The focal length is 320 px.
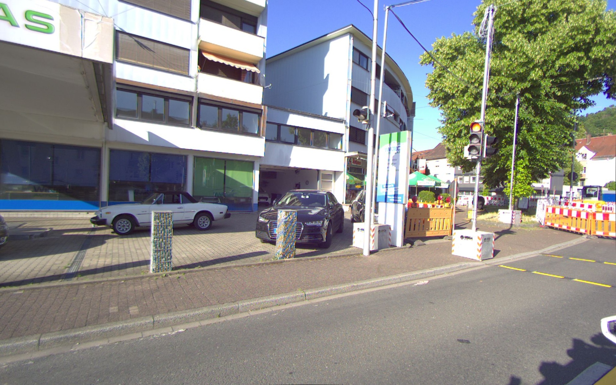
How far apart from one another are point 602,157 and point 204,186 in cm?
8866

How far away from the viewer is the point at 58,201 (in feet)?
44.4

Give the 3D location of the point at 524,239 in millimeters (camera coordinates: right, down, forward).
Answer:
(7350, 1463, 10841)

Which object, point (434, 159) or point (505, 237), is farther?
point (434, 159)

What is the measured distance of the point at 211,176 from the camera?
55.7 feet

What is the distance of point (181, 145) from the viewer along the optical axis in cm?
1553

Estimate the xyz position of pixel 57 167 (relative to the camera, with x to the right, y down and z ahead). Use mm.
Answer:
(-10850, -1134, 13535)

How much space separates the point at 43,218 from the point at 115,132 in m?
4.34

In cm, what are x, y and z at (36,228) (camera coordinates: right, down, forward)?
(-755, 90, 871)

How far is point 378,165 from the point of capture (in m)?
9.20

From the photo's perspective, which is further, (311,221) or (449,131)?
(449,131)

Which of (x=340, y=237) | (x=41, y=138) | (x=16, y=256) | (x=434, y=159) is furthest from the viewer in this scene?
(x=434, y=159)

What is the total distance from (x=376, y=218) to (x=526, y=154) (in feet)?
39.1

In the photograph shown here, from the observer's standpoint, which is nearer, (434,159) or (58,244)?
(58,244)

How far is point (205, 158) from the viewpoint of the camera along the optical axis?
1677 centimetres

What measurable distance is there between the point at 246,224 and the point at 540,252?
9160 mm

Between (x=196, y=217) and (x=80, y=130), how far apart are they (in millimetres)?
7387

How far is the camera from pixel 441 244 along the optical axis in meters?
9.04

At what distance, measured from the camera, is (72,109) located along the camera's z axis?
1177 cm

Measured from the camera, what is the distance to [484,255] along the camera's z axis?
7841 millimetres

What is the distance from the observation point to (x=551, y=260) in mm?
7596

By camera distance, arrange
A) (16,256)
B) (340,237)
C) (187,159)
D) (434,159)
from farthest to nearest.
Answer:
(434,159), (187,159), (340,237), (16,256)

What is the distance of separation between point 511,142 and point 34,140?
69.8ft
